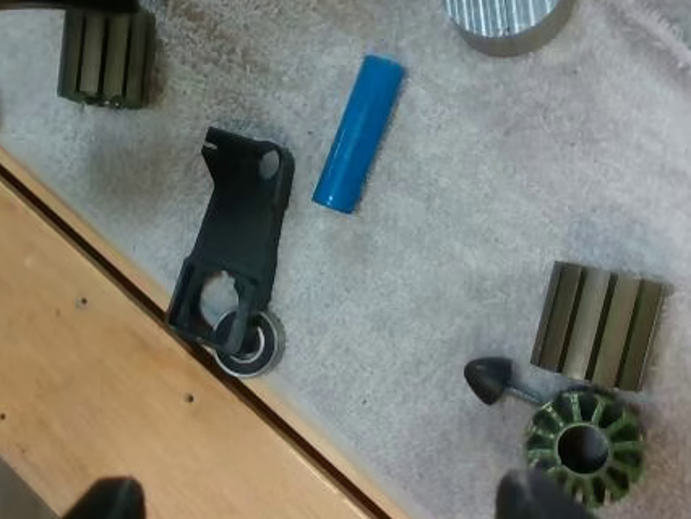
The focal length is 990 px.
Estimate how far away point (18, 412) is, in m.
0.470
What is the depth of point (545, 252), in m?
0.392
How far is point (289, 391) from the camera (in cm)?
42.6
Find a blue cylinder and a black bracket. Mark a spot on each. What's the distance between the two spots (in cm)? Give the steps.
Blue cylinder: pixel (377, 88), depth ≈ 40.5 cm
Black bracket: pixel (236, 245), depth ≈ 42.4 cm
Offset in the image plane ≈ 8.7 cm
Depth offset = 42.4 - 40.5 = 1.9 cm
Distance = √(offset in the image plane² + depth offset²) = √(8.7² + 1.9²) = 8.9 cm
